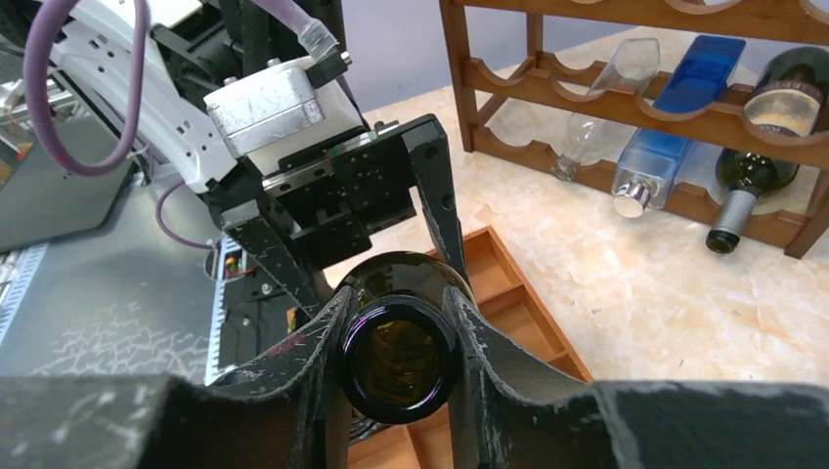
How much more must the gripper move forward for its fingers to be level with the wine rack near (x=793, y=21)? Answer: Around 24.4 centimeters forward.
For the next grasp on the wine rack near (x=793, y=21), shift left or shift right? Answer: Should be right.
